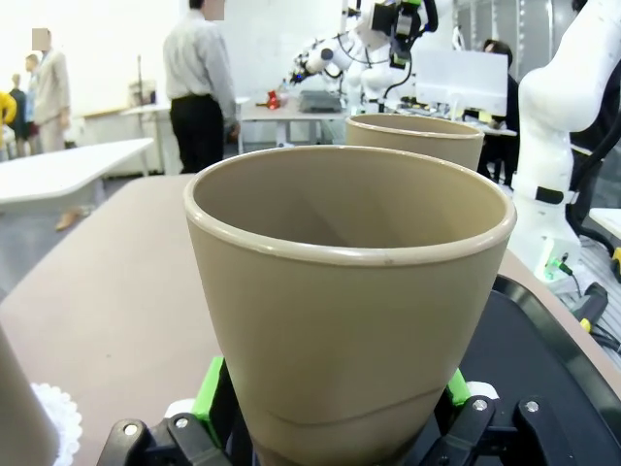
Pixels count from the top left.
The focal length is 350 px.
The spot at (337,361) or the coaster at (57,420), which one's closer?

The spot at (337,361) sits closer.

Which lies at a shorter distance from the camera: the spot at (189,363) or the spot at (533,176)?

The spot at (189,363) is closer.

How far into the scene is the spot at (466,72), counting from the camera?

Roughly 177 centimetres.

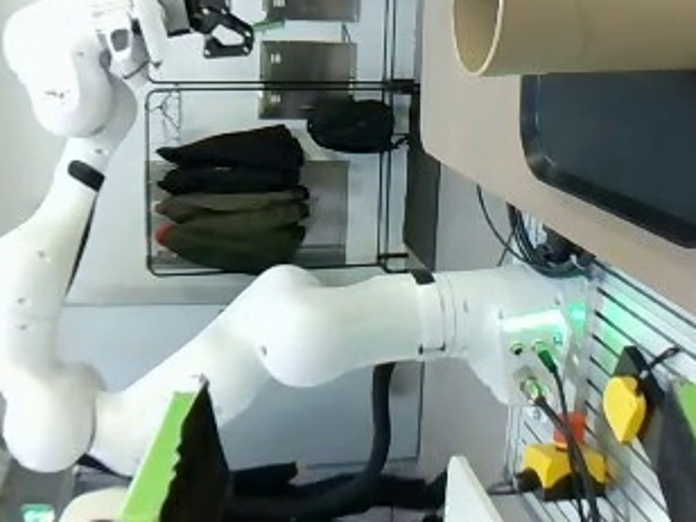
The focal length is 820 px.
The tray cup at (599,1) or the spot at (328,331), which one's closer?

The tray cup at (599,1) sits closer.

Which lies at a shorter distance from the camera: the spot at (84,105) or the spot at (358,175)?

The spot at (84,105) is closer.

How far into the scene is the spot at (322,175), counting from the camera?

Roughly 433 centimetres.

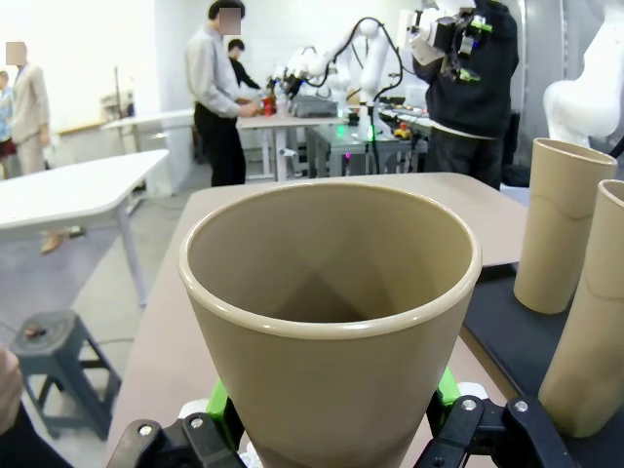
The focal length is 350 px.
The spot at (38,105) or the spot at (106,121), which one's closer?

The spot at (38,105) sits closer.

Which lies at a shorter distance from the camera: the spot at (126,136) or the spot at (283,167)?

The spot at (283,167) is closer.

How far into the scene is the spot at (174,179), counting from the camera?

Roughly 353 centimetres.

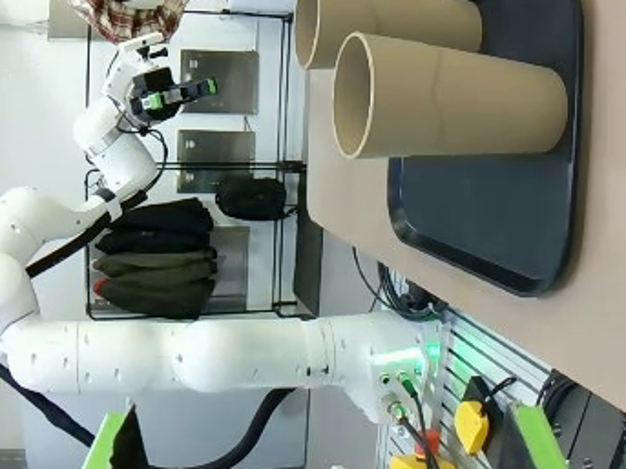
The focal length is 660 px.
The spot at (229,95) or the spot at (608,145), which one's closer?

The spot at (608,145) sits closer.

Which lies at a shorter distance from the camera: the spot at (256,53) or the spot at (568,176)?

The spot at (568,176) is closer.

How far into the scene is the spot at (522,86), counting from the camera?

Roughly 44 centimetres.

